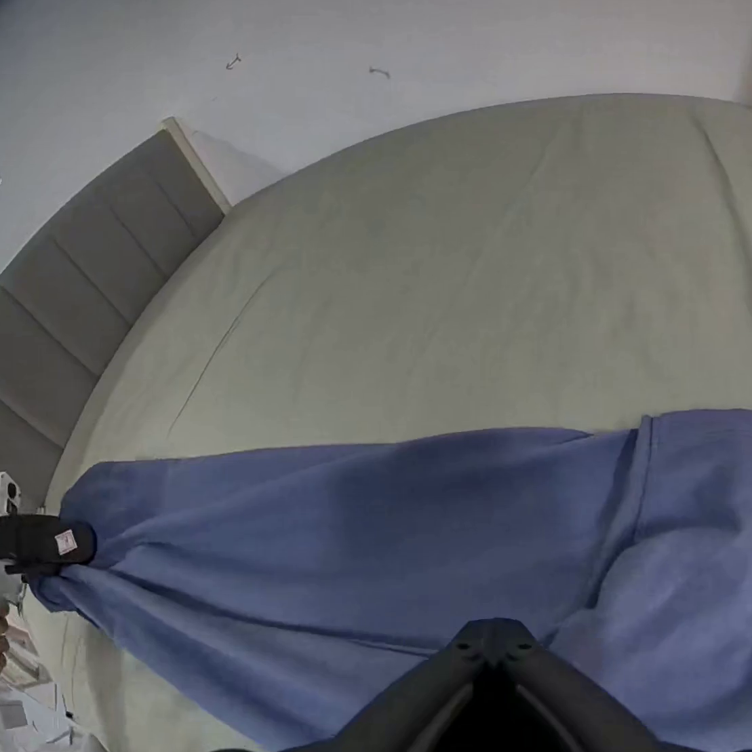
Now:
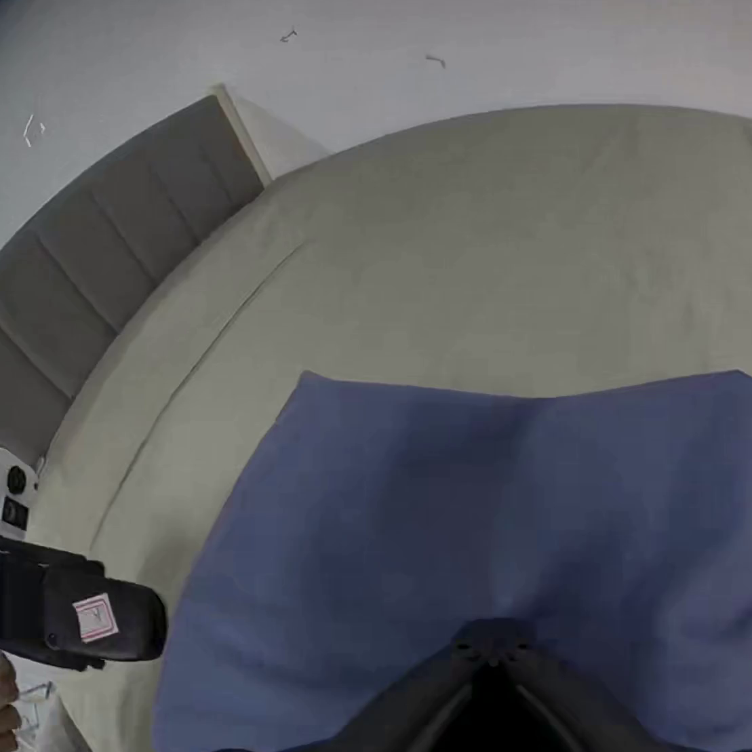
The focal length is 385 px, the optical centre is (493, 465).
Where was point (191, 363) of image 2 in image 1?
[177, 401]
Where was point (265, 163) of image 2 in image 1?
[223, 192]
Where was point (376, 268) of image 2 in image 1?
[341, 293]
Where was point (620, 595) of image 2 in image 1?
[577, 572]
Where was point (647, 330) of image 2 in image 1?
[591, 331]
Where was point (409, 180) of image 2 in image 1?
[364, 199]
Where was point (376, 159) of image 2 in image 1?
[331, 178]
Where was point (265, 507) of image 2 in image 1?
[265, 528]
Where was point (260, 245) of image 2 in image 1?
[228, 276]
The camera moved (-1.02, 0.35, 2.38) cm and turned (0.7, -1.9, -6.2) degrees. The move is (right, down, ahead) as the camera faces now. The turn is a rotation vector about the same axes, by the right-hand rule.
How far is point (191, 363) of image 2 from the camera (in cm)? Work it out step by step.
Same point in image 1: (177, 401)
Lens distortion: too large to triangulate
Estimated depth ≈ 29.4 cm
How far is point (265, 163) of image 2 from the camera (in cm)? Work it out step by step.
Same point in image 1: (223, 192)
Lens distortion: too large to triangulate
Estimated depth ≈ 76.5 cm
